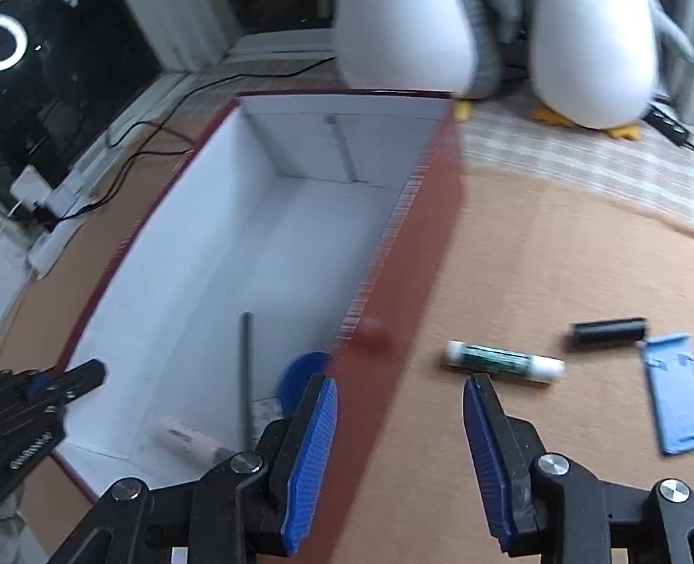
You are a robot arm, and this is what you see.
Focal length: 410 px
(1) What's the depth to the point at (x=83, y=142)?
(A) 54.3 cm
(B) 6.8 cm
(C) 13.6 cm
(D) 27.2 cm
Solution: A
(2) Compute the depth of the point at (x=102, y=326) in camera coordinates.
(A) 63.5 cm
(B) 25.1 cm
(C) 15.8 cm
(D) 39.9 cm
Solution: B
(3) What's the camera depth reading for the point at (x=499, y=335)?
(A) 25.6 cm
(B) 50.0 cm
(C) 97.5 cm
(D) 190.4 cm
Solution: A
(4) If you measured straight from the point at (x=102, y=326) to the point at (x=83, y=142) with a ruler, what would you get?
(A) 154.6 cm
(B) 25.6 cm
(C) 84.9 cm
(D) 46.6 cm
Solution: D
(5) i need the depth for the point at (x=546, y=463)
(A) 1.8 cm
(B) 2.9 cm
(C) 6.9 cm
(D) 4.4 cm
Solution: C
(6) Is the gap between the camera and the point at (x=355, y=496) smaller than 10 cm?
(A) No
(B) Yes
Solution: A
